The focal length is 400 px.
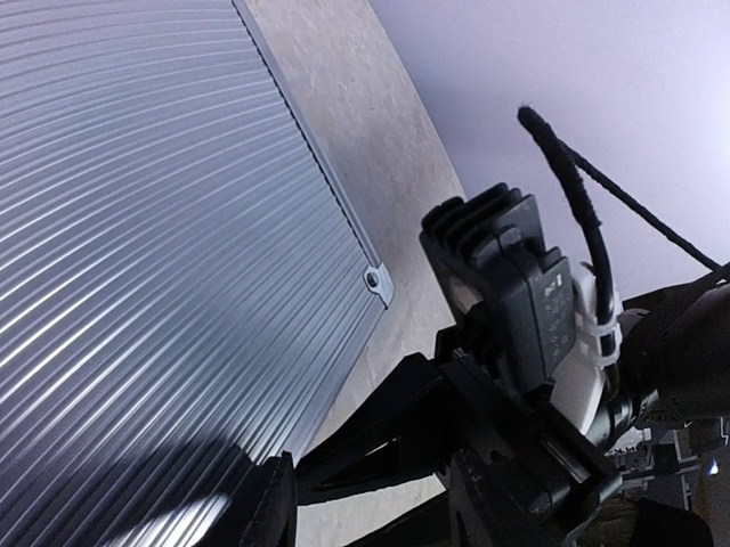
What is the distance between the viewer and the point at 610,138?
1.659 feet

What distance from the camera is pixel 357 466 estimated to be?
13.8 cm

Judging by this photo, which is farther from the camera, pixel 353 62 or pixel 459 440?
pixel 353 62

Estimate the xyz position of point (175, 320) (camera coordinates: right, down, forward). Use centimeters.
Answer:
(-4.4, 1.1, 8.5)

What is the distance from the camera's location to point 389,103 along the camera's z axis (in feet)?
1.370

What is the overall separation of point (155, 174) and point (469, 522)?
11.3 cm

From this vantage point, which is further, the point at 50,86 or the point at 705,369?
the point at 705,369

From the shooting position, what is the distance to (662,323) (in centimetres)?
14.8

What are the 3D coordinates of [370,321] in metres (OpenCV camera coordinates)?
(0.001, 0.019, 0.158)

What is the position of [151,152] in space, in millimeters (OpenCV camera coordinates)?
(-57, -32, 93)

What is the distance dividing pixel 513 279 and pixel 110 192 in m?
0.092

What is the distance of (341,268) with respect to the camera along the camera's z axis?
15.1 centimetres

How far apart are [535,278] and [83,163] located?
105 millimetres

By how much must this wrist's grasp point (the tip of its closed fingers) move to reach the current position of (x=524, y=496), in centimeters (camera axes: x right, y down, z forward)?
(4.6, 1.6, 0.8)

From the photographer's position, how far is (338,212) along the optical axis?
0.158 meters

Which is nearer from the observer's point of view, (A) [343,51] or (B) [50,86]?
(B) [50,86]

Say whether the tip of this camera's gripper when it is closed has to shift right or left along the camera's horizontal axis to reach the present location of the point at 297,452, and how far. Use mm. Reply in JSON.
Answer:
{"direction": "left", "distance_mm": 21}

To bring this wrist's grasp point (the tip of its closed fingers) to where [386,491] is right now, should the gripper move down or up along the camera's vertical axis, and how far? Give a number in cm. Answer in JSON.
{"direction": "down", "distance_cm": 9.1}

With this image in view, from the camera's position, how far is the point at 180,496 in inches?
2.86

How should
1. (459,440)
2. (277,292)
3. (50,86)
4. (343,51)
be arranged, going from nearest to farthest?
(50,86), (277,292), (459,440), (343,51)

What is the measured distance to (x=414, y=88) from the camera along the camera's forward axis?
0.518m

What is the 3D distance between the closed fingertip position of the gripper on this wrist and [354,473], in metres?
0.049

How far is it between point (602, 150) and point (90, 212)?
2.084ft

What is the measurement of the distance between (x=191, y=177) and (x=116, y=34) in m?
0.051

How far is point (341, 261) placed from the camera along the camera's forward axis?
152 mm

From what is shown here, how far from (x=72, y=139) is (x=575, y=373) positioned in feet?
0.505

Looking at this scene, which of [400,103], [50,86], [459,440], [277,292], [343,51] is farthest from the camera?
[400,103]
